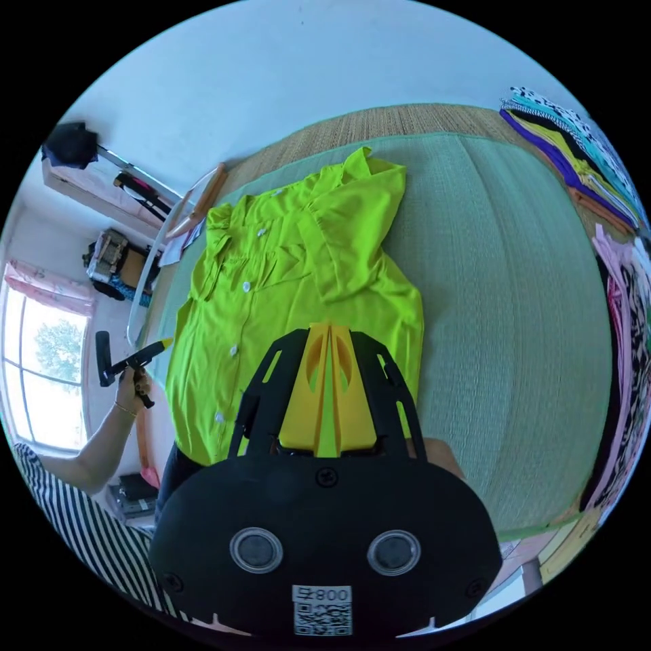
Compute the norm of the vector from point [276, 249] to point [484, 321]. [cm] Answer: 46.1
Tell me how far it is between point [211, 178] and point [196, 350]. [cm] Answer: 100.0
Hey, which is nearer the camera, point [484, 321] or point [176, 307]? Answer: point [484, 321]
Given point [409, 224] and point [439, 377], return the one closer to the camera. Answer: point [439, 377]
